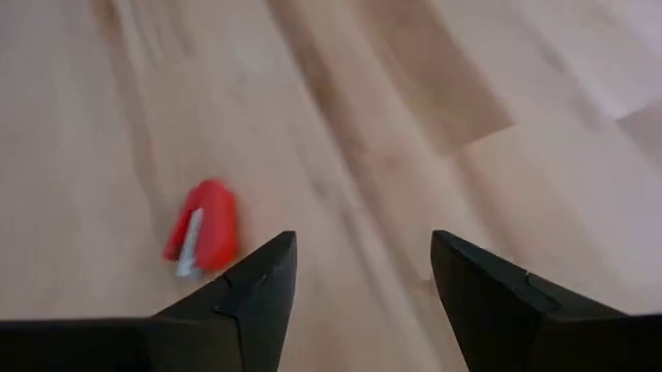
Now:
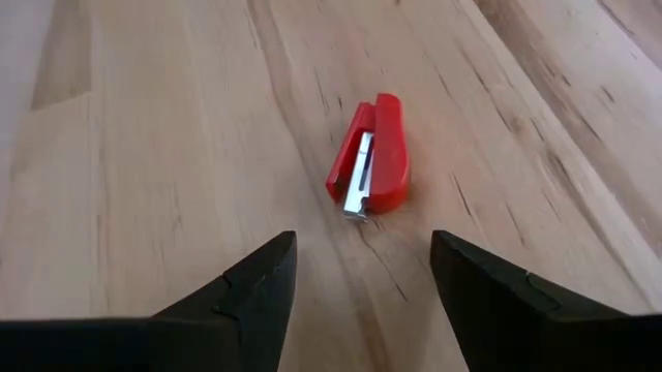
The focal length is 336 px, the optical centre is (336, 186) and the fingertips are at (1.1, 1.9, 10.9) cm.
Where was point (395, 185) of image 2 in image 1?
[213, 254]
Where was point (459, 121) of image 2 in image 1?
[280, 190]
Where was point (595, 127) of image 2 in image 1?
[380, 187]
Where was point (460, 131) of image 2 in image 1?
[280, 198]
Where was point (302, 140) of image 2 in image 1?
[157, 212]
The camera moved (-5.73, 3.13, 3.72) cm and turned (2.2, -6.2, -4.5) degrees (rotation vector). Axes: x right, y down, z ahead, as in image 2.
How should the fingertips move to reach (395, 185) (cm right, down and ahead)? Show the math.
In image 1: (213, 254)
Lens distortion: small
Without the rotation = (213, 254) rotated by (-2.2, 6.2, 4.5) degrees = (247, 257)
Shift in x = 247 - 395 = -148 px
Pixels from centre = 247 - 336 = -89 px
Depth = (focal length × move right - pixels from centre × move ahead) / shift = (336 × (-5.73) - (-89) × 3.72) / (-148) = (-1925.28 - (-331.08)) / (-148) = -1594.2 / (-148) = 10.8 cm
Right of the camera = (x - centre x) × depth / focal length = (395 - 336) × 10.8 / 336 = 1.9 cm
Down from the camera = (y - centre y) × depth / focal length = (185 - 186) × 10.8 / 336 = 0.0 cm
From the fingertips = (right, down, depth) - fingertips = (1.9, 0.0, 10.8) - (1.1, 1.9, 10.9) = (0.8, -1.9, -0.1) cm
Would the fingertips close on that exact spot? maybe
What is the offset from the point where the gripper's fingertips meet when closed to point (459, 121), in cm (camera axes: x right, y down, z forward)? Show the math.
In image 1: (280, 190)
Lens distortion: small
Without the rotation = (280, 190) rotated by (-2.2, 6.2, 4.5) degrees = (316, 200)
Shift in x = 316 - 459 = -143 px
Pixels from centre = 316 - 336 = -20 px
Depth = (focal length × move right - pixels from centre × move ahead) / shift = (336 × (-5.73) - (-20) × 3.72) / (-143) = (-1925.28 - (-74.4)) / (-143) = -1850.88 / (-143) = 12.9 cm
Right of the camera = (x - centre x) × depth / focal length = (459 - 336) × 12.9 / 336 = 4.7 cm
Down from the camera = (y - centre y) × depth / focal length = (121 - 186) × 12.9 / 336 = -2.5 cm
From the fingertips = (right, down, depth) - fingertips = (4.7, -2.5, 12.9) - (1.1, 1.9, 10.9) = (3.6, -4.4, 2.0) cm
Would the fingertips close on that exact spot? no
